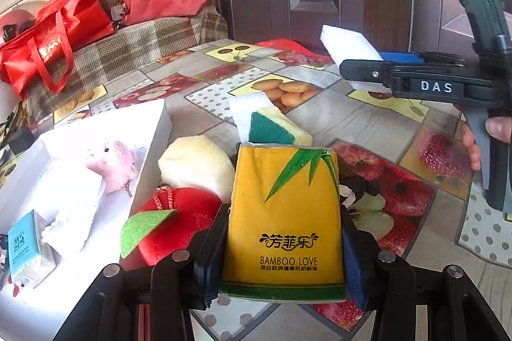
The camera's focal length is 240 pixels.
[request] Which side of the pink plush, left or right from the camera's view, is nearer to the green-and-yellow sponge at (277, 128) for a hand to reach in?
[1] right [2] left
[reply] 1
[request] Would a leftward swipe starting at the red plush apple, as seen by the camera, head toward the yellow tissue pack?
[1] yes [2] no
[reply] 2
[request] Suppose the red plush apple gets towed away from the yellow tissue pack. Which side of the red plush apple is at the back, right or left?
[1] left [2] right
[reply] 2
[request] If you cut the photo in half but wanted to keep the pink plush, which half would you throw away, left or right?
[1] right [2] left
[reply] 1
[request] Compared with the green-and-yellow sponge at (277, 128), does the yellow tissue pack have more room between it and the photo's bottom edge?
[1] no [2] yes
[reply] 1
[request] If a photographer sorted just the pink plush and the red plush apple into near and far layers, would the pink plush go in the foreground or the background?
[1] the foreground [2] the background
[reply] 2
